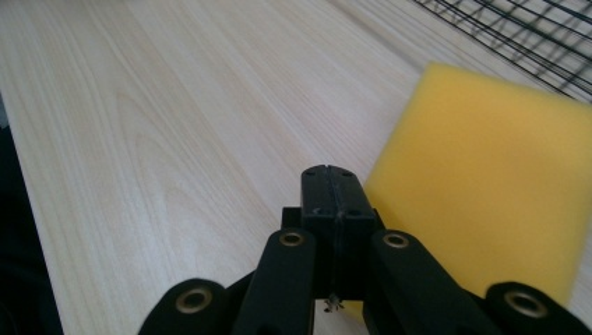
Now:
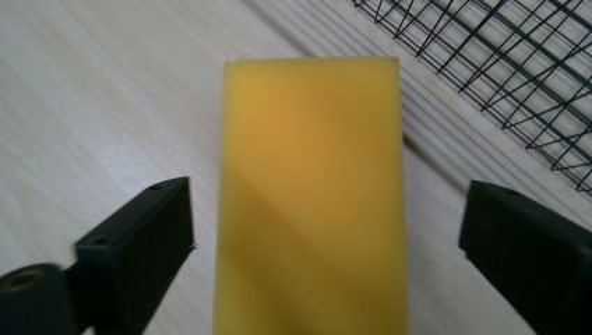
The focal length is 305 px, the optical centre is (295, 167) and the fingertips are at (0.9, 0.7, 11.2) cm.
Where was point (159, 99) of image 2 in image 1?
[298, 110]
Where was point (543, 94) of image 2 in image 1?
out of view
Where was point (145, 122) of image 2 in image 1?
[293, 141]
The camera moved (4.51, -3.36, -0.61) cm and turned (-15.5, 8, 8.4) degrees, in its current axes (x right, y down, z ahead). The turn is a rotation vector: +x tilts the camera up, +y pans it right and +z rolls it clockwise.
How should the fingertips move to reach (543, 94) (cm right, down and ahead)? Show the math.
Same point in image 1: out of view, so can't triangulate
Depth ≈ 14.0 cm
Right of the camera = (x - centre x) × depth / focal length = (543 - 295) × 14.0 / 305 = 11.4 cm
Down from the camera = (y - centre y) × depth / focal length = (94 - 167) × 14.0 / 305 = -3.4 cm
From the fingertips = (right, down, depth) - fingertips = (11.4, -3.4, 14.0) - (0.9, 0.7, 11.2) = (10.5, -4.1, 2.8) cm
Between the fingers? no
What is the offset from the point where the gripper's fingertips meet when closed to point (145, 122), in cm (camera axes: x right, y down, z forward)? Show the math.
Same point in image 1: (293, 141)
Lens distortion: small
Without the rotation = (293, 141) rotated by (15.5, -8, -8.4) degrees = (238, 57)
Shift in x = 238 - 145 = 93 px
Pixels from centre = 238 - 295 = -57 px
Depth = (focal length × move right - pixels from centre × move ahead) / shift = (305 × 4.51 - (-57) × (-0.61)) / 93 = (1375.55 - 34.77) / 93 = 1340.78 / 93 = 14.4 cm
Right of the camera = (x - centre x) × depth / focal length = (145 - 295) × 14.4 / 305 = -7.1 cm
Down from the camera = (y - centre y) × depth / focal length = (122 - 167) × 14.4 / 305 = -2.1 cm
From the fingertips = (right, down, depth) - fingertips = (-7.1, -2.1, 14.4) - (0.9, 0.7, 11.2) = (-8.0, -2.8, 3.2) cm
Between the fingers? no
